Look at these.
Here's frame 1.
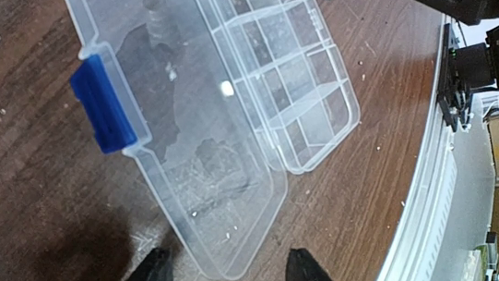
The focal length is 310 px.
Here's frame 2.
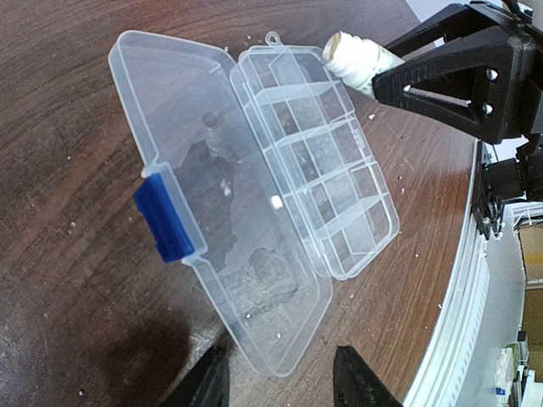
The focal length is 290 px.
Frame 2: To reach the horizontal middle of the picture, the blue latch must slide right.
